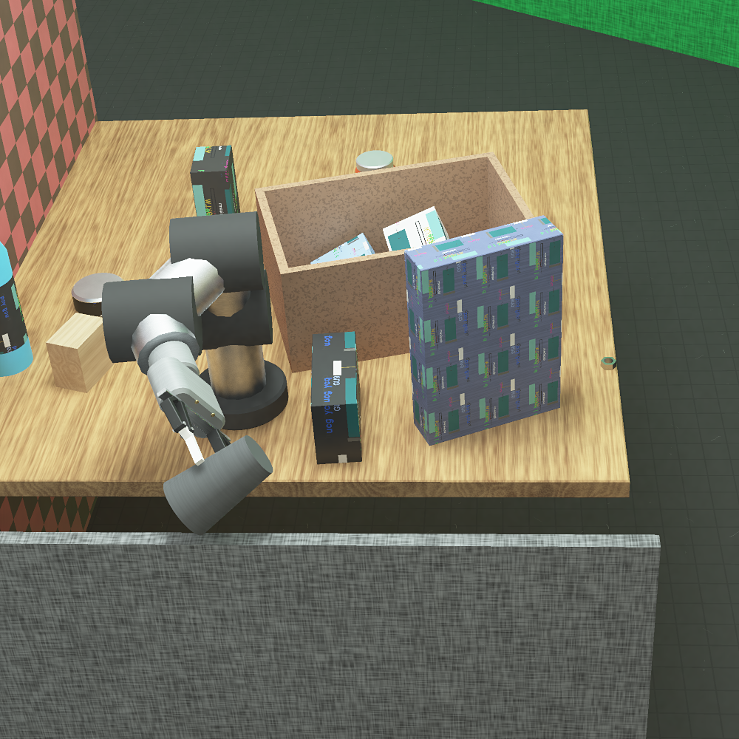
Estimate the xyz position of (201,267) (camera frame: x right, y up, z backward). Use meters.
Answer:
(-0.211, 0.129, -1.779)

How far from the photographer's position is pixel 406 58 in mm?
4447

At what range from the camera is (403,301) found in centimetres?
203.5

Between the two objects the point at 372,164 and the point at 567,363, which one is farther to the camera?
the point at 372,164

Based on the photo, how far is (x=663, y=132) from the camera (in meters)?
3.92

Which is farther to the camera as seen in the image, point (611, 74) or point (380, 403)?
point (611, 74)

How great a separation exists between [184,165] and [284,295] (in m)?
0.73

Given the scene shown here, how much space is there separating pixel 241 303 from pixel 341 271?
18.5 cm

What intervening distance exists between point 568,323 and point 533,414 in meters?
0.23

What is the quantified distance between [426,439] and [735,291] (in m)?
1.57

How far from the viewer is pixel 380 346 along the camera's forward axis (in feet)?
6.80

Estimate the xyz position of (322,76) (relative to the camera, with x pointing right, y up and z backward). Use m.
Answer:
(-0.145, 0.905, -4.373)

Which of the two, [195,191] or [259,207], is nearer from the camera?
[259,207]

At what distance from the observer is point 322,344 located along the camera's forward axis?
6.387ft

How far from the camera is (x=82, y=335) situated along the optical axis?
2.04 metres

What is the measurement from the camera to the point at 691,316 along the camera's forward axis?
318.2 cm

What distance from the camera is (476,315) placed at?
1817 millimetres
